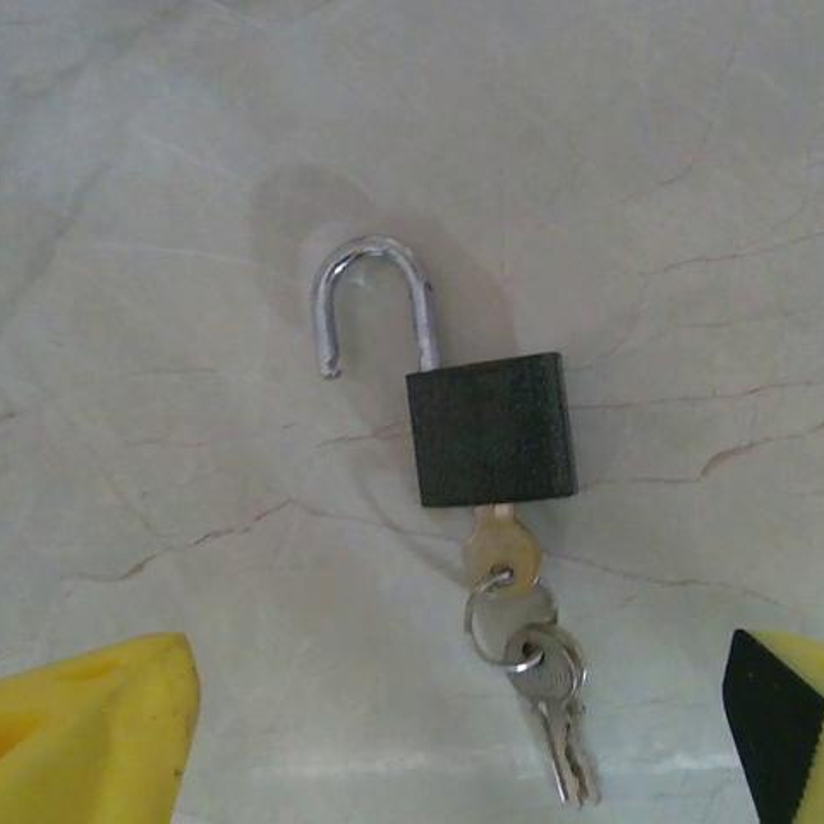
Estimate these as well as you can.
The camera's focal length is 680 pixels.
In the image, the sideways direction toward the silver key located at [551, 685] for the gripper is right.
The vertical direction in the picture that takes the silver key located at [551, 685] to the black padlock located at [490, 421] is up.
